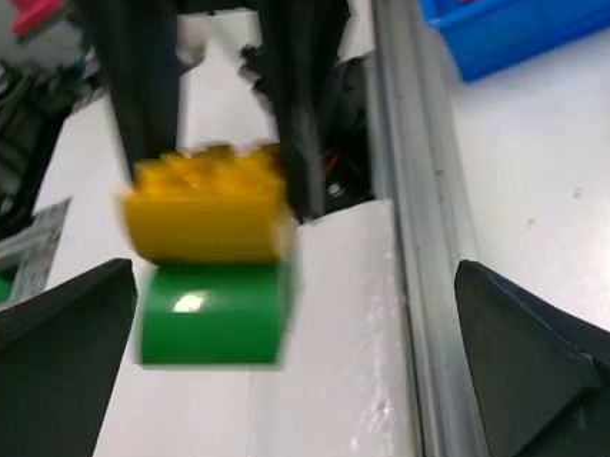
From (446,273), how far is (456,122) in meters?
0.15

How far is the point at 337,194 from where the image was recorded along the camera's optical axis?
21.58 inches

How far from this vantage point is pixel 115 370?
13.9 centimetres

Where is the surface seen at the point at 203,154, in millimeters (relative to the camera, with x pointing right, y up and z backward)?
(-24, 17, -132)

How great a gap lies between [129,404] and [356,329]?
25.9 centimetres

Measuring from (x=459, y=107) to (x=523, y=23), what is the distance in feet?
0.30

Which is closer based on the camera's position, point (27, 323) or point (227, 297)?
point (27, 323)

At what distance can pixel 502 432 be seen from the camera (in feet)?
0.37

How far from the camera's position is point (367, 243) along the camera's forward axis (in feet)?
1.63

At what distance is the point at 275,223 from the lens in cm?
11.6

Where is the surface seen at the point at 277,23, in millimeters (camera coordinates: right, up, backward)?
(-6, 45, -122)

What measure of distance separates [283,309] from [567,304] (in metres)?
0.32

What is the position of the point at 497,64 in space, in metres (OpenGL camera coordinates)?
(0.179, 0.152, -0.510)

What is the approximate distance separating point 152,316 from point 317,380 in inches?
14.11

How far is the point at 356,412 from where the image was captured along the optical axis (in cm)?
42.8

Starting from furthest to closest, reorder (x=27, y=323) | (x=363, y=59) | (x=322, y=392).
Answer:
(x=363, y=59) → (x=322, y=392) → (x=27, y=323)

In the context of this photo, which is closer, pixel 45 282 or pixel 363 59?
pixel 363 59

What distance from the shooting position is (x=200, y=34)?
2.771 feet

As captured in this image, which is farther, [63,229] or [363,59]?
[63,229]

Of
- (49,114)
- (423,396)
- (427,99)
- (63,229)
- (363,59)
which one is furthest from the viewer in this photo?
(49,114)

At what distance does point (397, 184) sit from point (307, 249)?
0.10m

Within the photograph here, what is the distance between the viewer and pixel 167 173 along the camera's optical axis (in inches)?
4.74

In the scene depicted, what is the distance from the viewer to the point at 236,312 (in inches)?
4.72
